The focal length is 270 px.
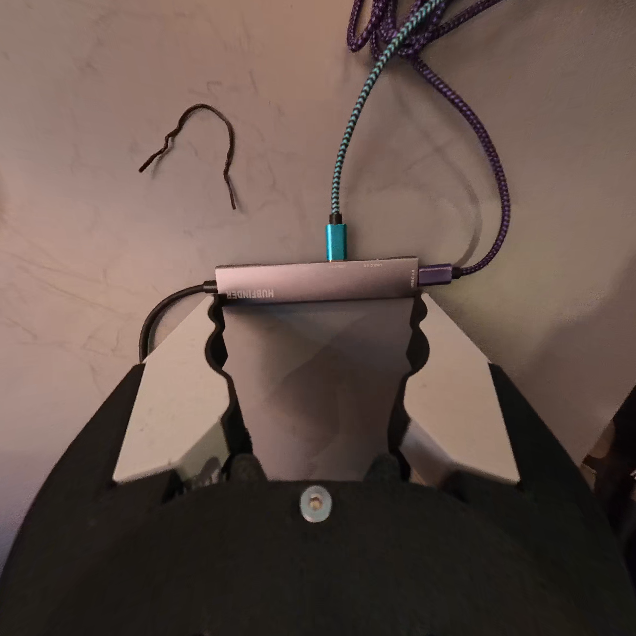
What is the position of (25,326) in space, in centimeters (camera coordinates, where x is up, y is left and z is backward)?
(-0.5, 16.1, -14.7)

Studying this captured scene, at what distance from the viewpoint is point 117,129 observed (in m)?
0.136

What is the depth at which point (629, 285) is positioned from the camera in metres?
0.158

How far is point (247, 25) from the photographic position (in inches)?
5.20

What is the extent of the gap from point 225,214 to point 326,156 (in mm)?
62

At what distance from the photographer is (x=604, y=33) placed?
0.139m

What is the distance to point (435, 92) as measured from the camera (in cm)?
14.0

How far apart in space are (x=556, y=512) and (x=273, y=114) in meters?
0.181

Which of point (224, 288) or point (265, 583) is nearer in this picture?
point (265, 583)

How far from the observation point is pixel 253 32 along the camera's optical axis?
13.3 cm

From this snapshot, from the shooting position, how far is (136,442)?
2.49 inches

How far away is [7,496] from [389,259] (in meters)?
0.261

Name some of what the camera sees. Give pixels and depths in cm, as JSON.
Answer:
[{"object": "grey table", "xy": [86, 240], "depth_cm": 14.3}, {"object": "grey USB hub", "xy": [316, 280], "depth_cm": 13.9}, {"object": "teal plug", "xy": [335, 240], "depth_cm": 13.4}, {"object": "purple plug", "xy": [435, 273], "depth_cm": 13.9}]

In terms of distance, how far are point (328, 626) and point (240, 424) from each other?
0.162 ft

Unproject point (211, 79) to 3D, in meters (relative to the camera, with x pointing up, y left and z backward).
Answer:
(0.120, 0.054, -0.135)

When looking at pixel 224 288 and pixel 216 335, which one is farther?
pixel 224 288

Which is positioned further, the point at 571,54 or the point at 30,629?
the point at 571,54

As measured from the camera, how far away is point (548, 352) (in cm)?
16.2
